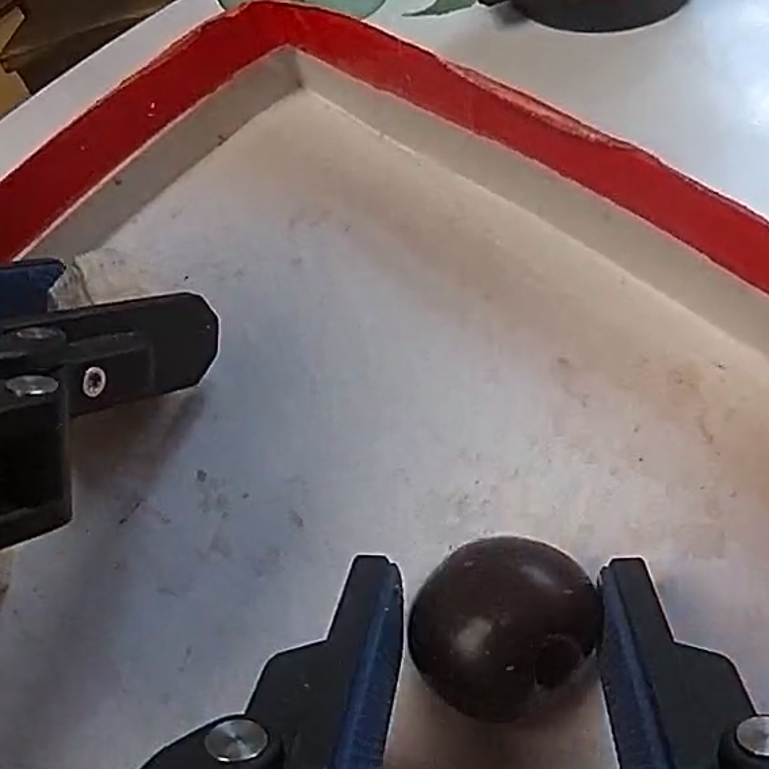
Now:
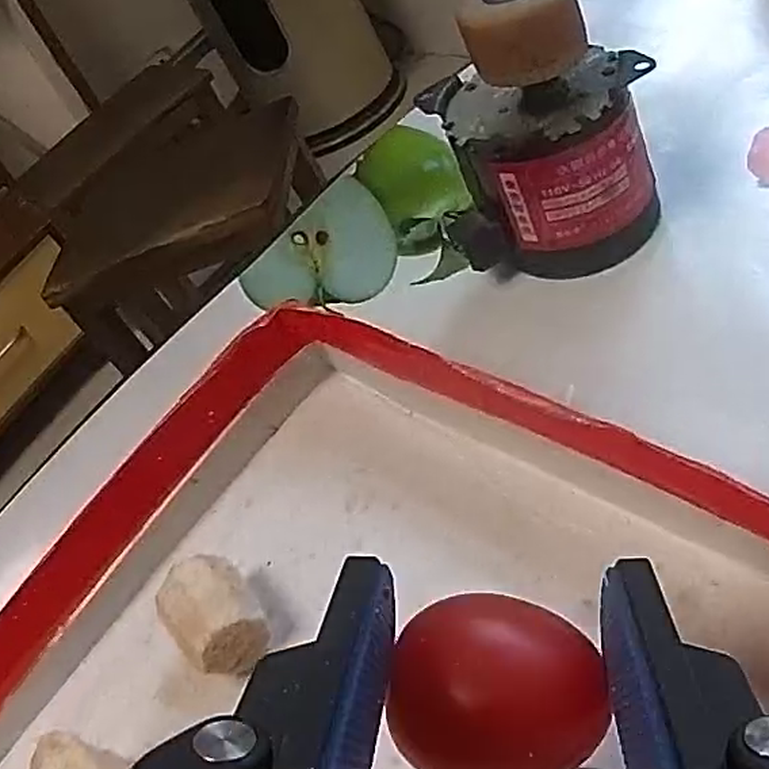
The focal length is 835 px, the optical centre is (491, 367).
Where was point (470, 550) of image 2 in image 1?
[429, 283]
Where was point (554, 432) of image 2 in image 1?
[555, 156]
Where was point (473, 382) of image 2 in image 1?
[467, 89]
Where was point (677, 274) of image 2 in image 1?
[706, 49]
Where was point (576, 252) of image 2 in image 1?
[598, 1]
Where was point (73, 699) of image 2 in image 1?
out of view
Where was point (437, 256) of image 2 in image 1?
out of view
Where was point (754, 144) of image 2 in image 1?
out of view
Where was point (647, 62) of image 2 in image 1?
out of view
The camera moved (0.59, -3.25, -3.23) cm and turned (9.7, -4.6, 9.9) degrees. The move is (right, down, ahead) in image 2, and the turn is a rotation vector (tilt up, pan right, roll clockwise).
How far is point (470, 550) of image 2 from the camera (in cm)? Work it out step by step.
In image 1: (429, 283)
Lens distortion: small
With the camera's turn undone = (429, 283) rotated by (-9.7, 4.6, -9.9) degrees = (495, 430)
Parallax in y = 430 - 550 = -120 px
Pixels from centre = 430 - 367 = 63 px
Depth = (focal length × move down - pixels from centre × move ahead) / parallax = (835 × (-3.25) - 63 × (-3.23)) / (-120) = (-2713.75 - (-203.49)) / (-120) = -2510.26 / (-120) = 20.9 cm
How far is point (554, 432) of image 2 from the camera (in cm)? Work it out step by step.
In image 1: (555, 156)
Lens distortion: small
With the camera's turn undone = (555, 156) rotated by (-9.7, 4.6, -9.9) degrees = (595, 287)
Parallax in y = 287 - 432 = -145 px
Pixels from centre = 287 - 367 = -80 px
Depth = (focal length × move down - pixels from centre × move ahead) / parallax = (835 × (-3.25) - (-80) × (-3.23)) / (-145) = (-2713.75 - 258.4) / (-145) = -2972.15 / (-145) = 20.5 cm
